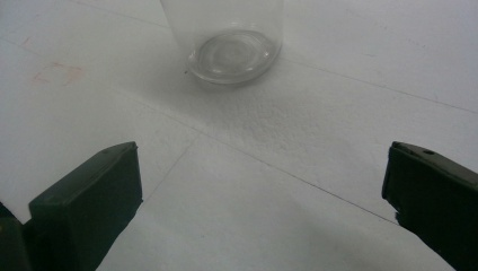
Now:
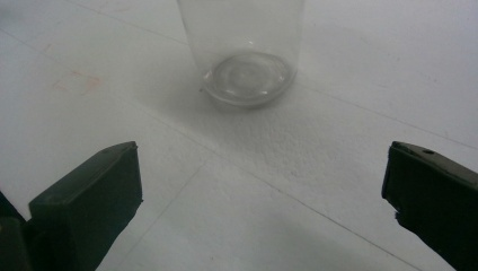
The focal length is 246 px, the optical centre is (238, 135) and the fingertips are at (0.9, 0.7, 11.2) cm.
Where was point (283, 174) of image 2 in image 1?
[272, 148]
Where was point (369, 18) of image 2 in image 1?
out of view
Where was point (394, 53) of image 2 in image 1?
[380, 22]
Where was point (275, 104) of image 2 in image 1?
[261, 80]
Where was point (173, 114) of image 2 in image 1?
[158, 97]
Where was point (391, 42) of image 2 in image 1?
[378, 11]
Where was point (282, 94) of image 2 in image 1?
[268, 69]
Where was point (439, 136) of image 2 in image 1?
[428, 100]
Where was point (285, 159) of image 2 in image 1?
[274, 134]
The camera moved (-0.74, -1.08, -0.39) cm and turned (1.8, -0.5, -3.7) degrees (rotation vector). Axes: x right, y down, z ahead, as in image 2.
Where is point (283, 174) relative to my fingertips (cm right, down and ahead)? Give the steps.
In image 1: (272, 148)
Lens distortion: small
Corrected for the turn = (272, 148) rotated by (-1.8, 0.5, 3.7) degrees = (273, 158)
Shift in y = 158 - 174 = -16 px
Pixels from centre = 158 - 135 = 23 px
Depth = (focal length * move down - pixels from centre * move ahead) / shift = (246 * (-1.08) - 23 * (-0.39)) / (-16) = (-265.68 - (-8.97)) / (-16) = -256.71 / (-16) = 16.0 cm
Right of the camera = (x - centre x) * depth / focal length = (283 - 238) * 16.0 / 246 = 2.9 cm
Down from the camera = (y - centre y) * depth / focal length = (174 - 135) * 16.0 / 246 = 2.5 cm
Offset = (right, down, depth) - fingertips = (2.9, 2.5, 16.0) - (0.9, 0.7, 11.2) = (2.0, 1.8, 4.8) cm
Between the fingers? no
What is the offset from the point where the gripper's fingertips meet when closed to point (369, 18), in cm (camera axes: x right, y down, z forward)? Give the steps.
In image 1: out of view, so can't triangulate
Depth by eye ~ 25.5 cm
Right of the camera = (x - centre x) * depth / focal length = (369 - 238) * 25.5 / 246 = 13.6 cm
Down from the camera = (y - centre y) * depth / focal length = (18 - 135) * 25.5 / 246 = -12.1 cm
Offset = (right, down, depth) - fingertips = (13.6, -12.1, 25.5) - (0.9, 0.7, 11.2) = (12.7, -12.8, 14.3) cm
Between the fingers? no
